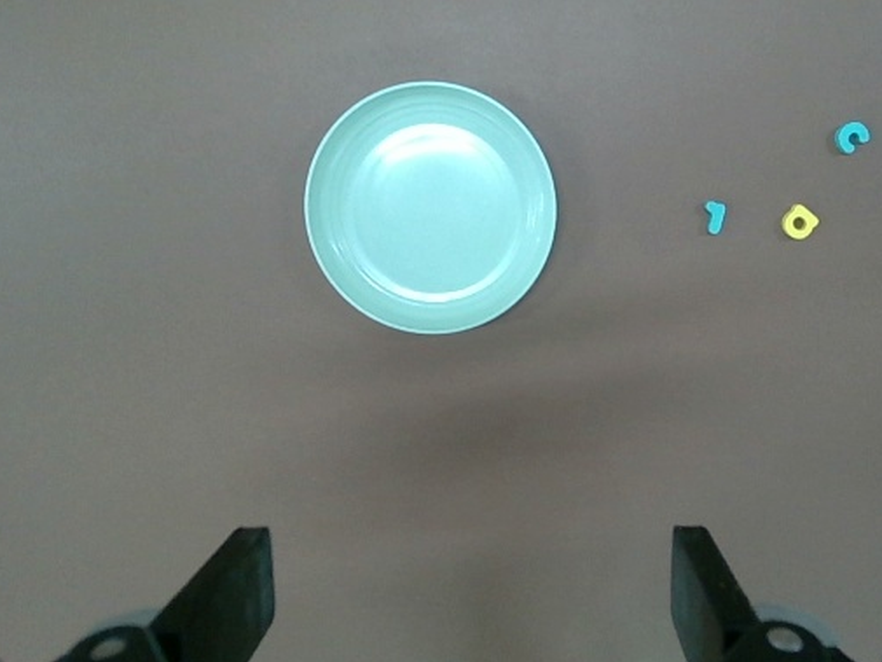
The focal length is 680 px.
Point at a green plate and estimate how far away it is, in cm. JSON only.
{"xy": [432, 203], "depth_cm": 54.8}
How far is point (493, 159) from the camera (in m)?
0.543
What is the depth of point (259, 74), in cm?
53.7
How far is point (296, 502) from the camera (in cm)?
59.7
